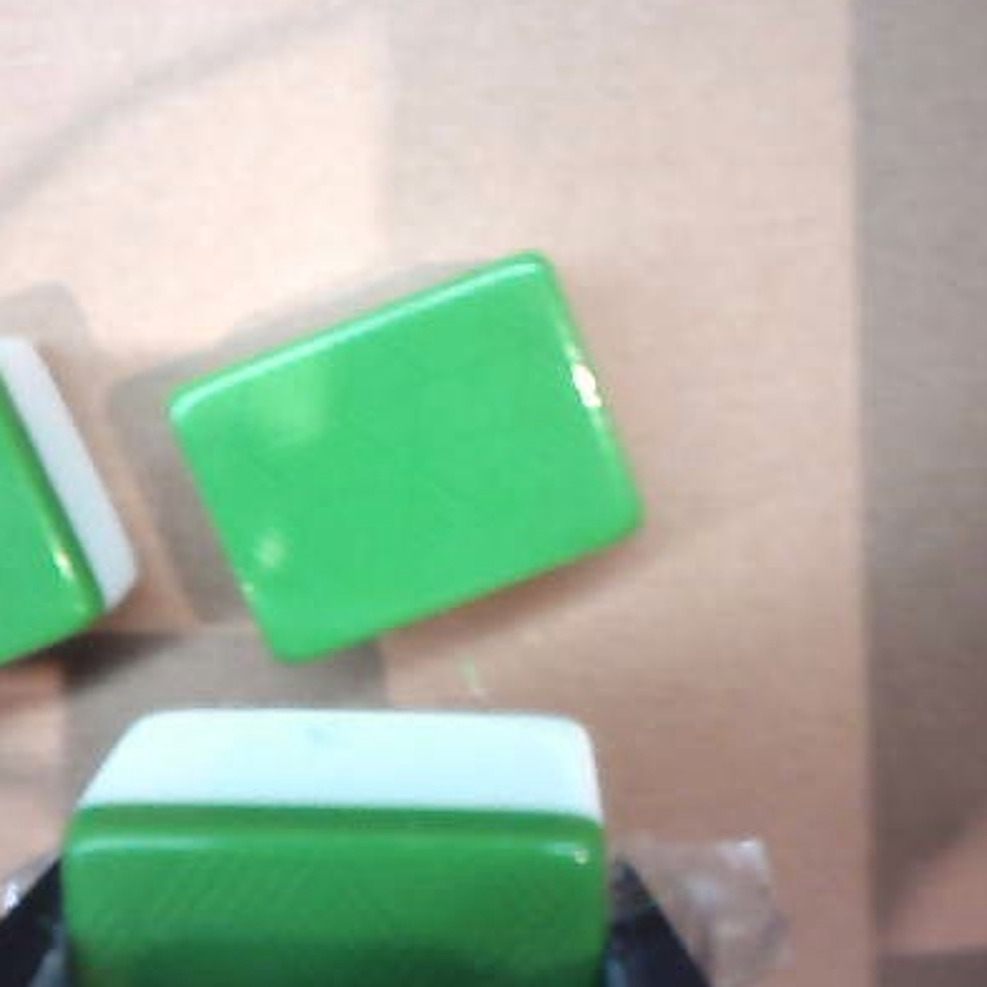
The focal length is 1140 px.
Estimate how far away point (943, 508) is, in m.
0.15
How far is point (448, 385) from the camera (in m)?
0.12
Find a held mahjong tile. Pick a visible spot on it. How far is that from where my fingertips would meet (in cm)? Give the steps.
Where the fingertips would meet: at (344, 907), depth ≈ 9.5 cm
Held mahjong tile: at (337, 877), depth ≈ 8.4 cm
Ahead = object depth - fingertip depth = 8.4 - 9.5 = -1.1 cm
Right of the fingertips ≈ 0.1 cm
Down from the fingertips ≈ -0.6 cm
Total distance = sqrt(ahead^2 + right^2 + down^2) = sqrt((-1.1)^2 + 0.1^2 + (-0.6)^2) = 1.3 cm
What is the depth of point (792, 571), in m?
0.15
